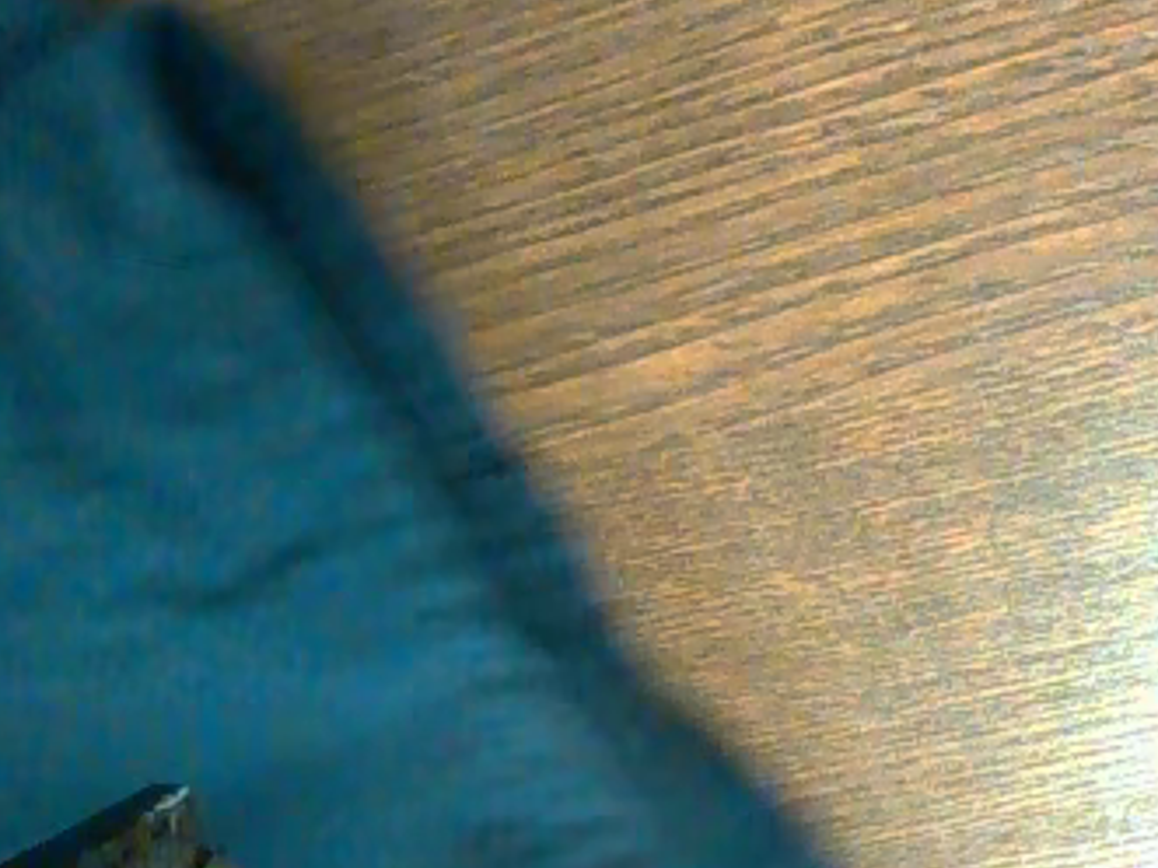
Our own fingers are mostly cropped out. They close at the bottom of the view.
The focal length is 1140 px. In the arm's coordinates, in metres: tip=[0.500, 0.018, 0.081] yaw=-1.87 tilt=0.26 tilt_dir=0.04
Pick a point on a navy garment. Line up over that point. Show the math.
Navy garment: at (92, 530)
Going straight down, the gripper lands at: (789, 551)
Error right in the picture: about -0.114 m
Error up in the picture: about 0.002 m
Picture right, in the arm's axes = (cos(yaw), sin(yaw)) = (cos(-1.87), sin(-1.87)) = (-0.295, -0.956)
Picture up, in the arm's axes = (-sin(yaw), cos(yaw)) = (0.956, -0.295)
Move = error right * picture right + error up * picture up = -0.114 * (-0.295, -0.956) + 0.002 * (0.956, -0.295) = (0.036, 0.108) m
Goal = tip + move = (0.500, 0.018) + (0.036, 0.108) = (0.536, 0.126) m
Length of the move = sqrt(0.036^2 + 0.108^2) = 0.114 m
Lined up before the move (within 0.02 m)? 0.114 >= 0.02, so no
